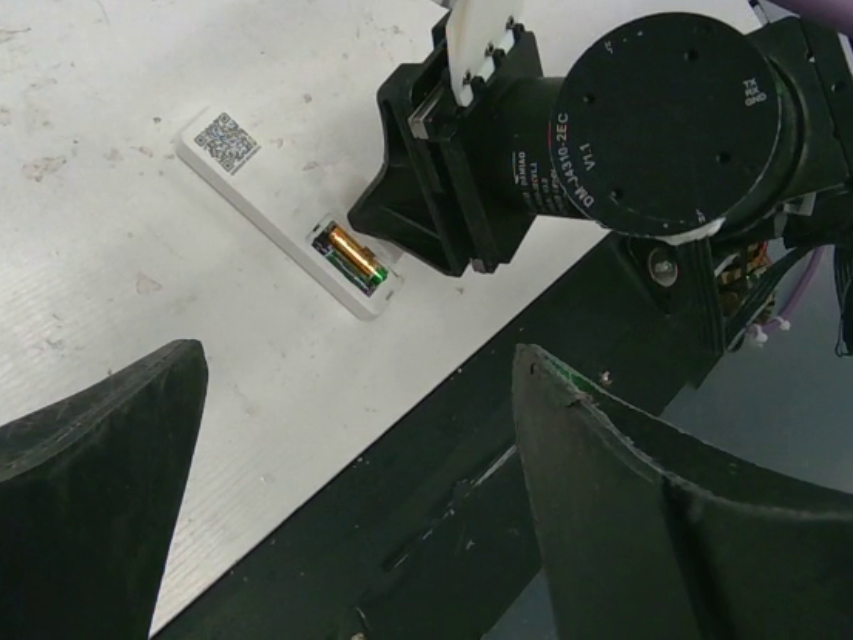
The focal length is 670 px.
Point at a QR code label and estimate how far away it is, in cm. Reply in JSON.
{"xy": [227, 142], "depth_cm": 36.8}
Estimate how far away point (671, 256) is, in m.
0.523
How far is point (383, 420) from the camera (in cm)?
39.8
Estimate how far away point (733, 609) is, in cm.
5.8
